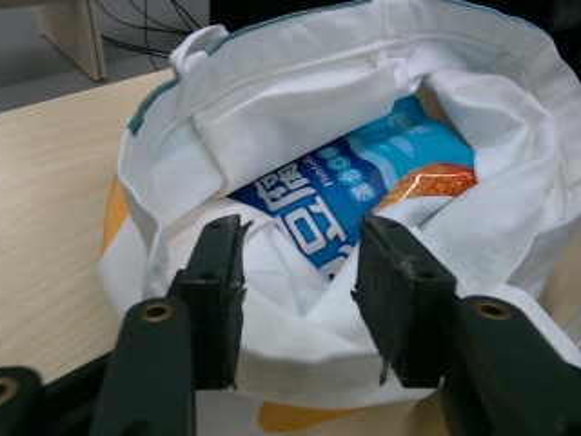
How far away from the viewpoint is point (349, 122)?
0.283 m

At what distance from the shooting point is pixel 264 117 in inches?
9.80

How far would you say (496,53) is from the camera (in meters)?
0.301

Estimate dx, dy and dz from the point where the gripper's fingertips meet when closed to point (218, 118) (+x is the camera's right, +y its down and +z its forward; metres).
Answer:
(-0.048, -0.068, 0.124)

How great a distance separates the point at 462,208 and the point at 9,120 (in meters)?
0.422

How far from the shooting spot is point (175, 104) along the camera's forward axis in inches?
8.66

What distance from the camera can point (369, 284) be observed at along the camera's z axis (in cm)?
9.7

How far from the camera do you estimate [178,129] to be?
228 mm

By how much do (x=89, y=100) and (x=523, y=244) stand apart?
1.425 feet

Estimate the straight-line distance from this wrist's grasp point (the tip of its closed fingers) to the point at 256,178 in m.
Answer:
0.162

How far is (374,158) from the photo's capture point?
287mm

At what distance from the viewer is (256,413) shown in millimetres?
205

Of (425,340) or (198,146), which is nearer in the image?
(425,340)

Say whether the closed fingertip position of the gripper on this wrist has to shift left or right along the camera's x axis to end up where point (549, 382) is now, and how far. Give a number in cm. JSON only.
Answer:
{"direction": "right", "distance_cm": 3.1}

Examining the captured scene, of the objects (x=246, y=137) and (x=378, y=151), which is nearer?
(x=246, y=137)

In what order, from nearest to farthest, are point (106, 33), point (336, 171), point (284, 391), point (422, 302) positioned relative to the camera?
point (422, 302)
point (284, 391)
point (336, 171)
point (106, 33)

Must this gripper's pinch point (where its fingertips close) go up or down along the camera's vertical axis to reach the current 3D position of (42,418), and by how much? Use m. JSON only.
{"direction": "down", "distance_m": 0.022}

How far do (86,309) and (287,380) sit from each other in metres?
0.192

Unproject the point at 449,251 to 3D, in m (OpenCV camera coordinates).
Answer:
(0.085, 0.018, 0.215)

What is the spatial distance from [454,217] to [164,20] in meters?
2.325

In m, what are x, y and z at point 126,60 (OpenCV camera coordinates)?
(-0.757, -0.723, 1.770)

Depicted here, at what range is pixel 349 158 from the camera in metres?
0.291

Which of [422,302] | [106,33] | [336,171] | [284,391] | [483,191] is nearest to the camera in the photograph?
[422,302]

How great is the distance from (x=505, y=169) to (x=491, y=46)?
108mm

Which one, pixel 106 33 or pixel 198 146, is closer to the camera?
pixel 198 146

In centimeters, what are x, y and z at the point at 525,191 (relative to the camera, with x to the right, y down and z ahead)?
(13.5, -1.5, 23.3)

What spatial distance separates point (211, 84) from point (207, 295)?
0.616ft
